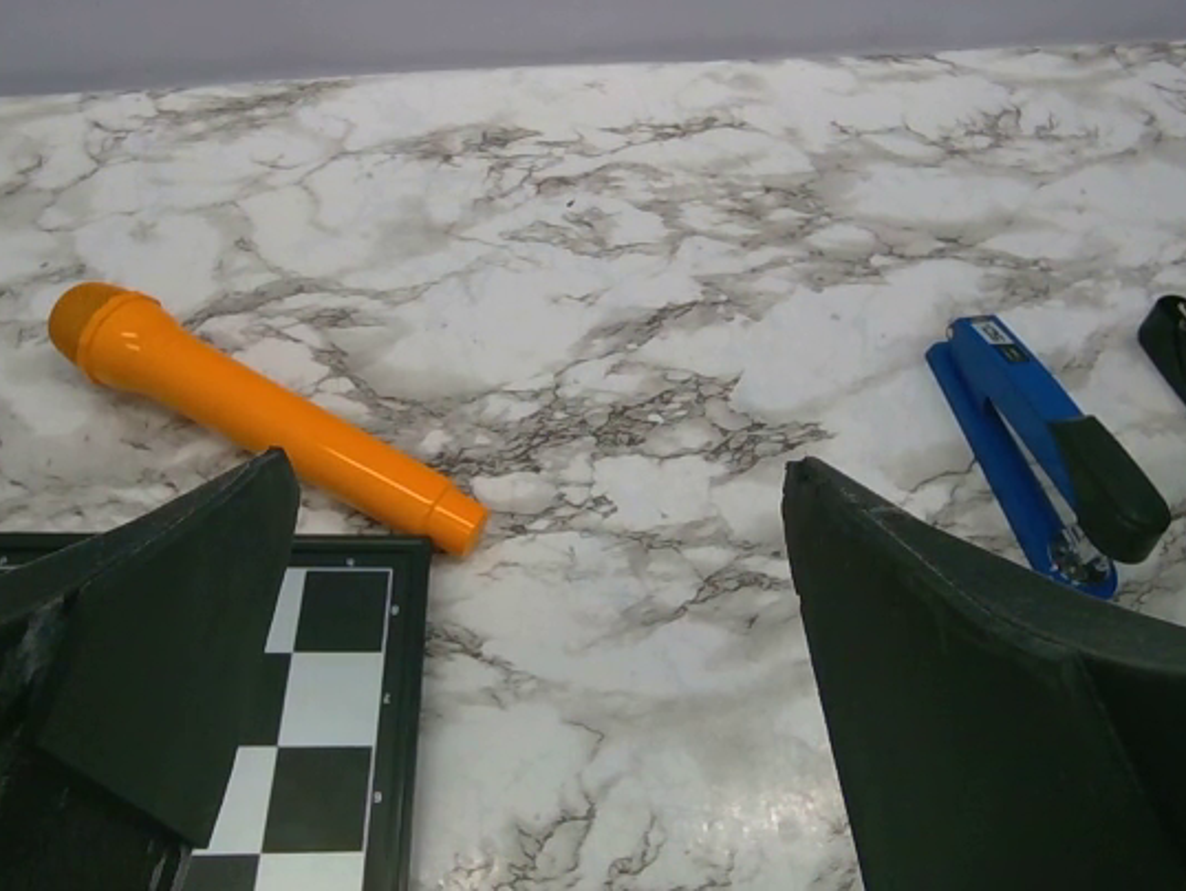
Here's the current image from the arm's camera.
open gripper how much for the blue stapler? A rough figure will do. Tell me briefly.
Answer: Just about 56 millimetres.
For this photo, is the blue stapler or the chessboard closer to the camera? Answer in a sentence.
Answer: The chessboard sits closer.
